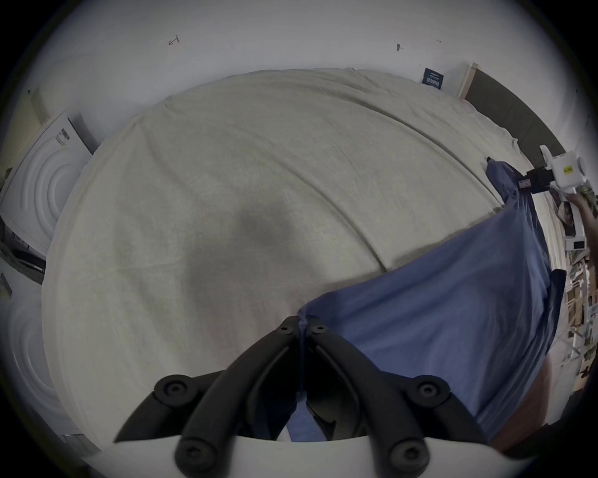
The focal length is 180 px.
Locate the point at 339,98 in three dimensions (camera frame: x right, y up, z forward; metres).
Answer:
(0.079, 0.279, 0.272)

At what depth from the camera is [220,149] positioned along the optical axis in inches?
7.87

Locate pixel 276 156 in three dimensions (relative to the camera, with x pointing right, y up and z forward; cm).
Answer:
(-2.6, 9.5, 18.9)

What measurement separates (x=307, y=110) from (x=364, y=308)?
29.5 cm

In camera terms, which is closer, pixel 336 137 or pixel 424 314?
pixel 424 314

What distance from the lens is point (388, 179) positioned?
0.580 ft

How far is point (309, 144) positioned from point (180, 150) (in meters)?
0.195

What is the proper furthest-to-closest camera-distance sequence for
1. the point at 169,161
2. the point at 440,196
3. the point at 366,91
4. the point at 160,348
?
1. the point at 366,91
2. the point at 169,161
3. the point at 440,196
4. the point at 160,348

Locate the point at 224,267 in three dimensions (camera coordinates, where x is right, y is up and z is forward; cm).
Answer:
(-6.2, -2.3, 13.6)

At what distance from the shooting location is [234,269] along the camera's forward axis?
13.6 centimetres

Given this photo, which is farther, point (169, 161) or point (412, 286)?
point (169, 161)

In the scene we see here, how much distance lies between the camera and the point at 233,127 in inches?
8.89

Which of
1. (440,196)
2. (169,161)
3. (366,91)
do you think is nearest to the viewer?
(440,196)

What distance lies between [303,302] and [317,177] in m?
0.123

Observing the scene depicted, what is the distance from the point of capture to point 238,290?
129 mm

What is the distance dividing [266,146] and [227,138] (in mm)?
69

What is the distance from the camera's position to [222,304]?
0.124m

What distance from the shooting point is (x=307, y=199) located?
163mm

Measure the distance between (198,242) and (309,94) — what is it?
1.122ft

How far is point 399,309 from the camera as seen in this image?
0.127 meters

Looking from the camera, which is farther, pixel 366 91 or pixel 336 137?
pixel 366 91

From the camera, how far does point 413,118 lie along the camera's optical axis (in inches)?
10.17

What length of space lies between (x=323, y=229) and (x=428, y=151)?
22.8 cm
